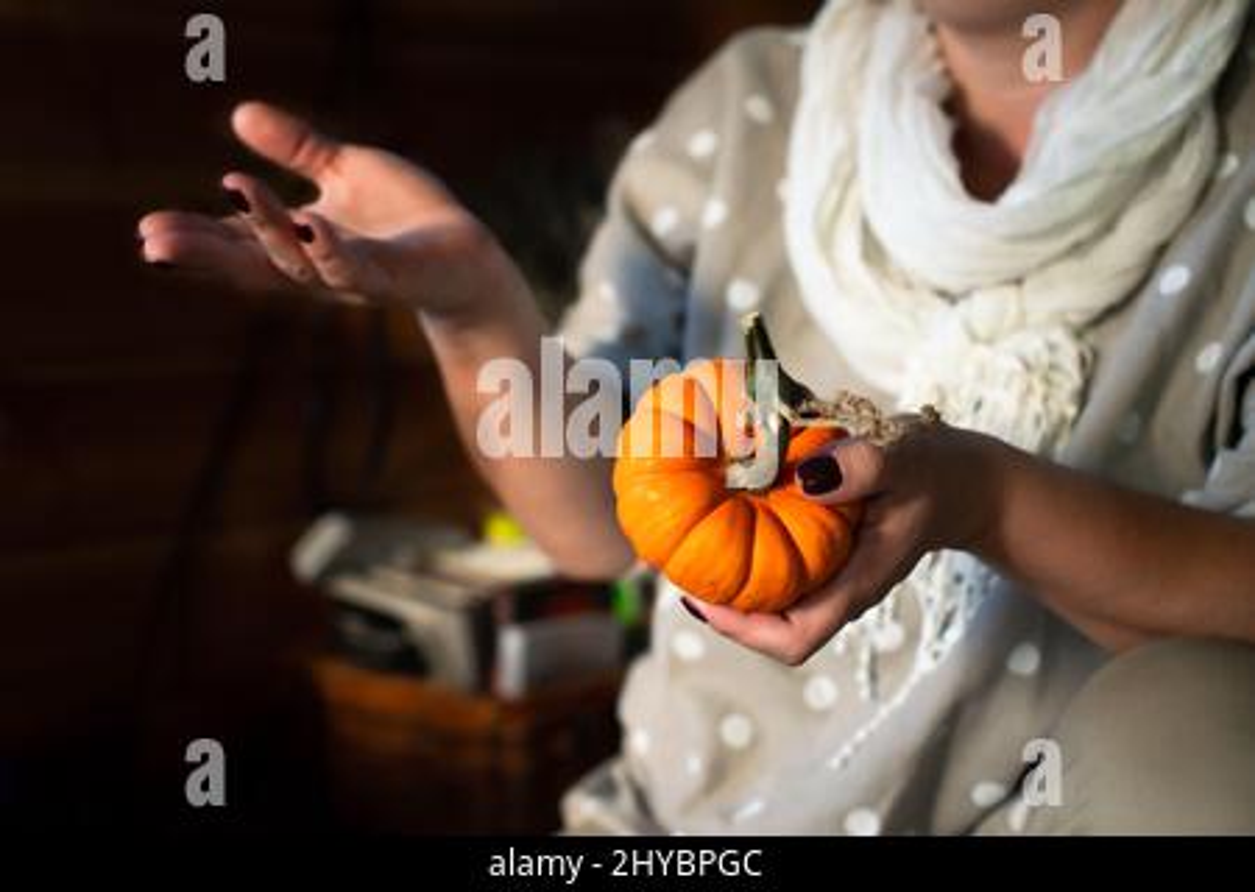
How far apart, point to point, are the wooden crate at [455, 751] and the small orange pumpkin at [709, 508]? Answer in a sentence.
The wooden crate at [455, 751] and the small orange pumpkin at [709, 508] are 828 mm apart.
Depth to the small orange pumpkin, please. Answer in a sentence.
The depth of the small orange pumpkin is 793 mm.
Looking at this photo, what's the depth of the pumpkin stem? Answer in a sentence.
Seen from the camera, the pumpkin stem lies at a depth of 777 mm.
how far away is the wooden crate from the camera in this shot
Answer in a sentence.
The wooden crate lies at roughly 1578 mm from the camera.
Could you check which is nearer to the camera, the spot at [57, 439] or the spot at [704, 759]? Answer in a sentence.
Checking the spot at [57, 439] against the spot at [704, 759], the one with less depth is the spot at [704, 759].
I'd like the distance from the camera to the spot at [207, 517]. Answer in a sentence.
The spot at [207, 517] lies at roughly 1860 mm from the camera.
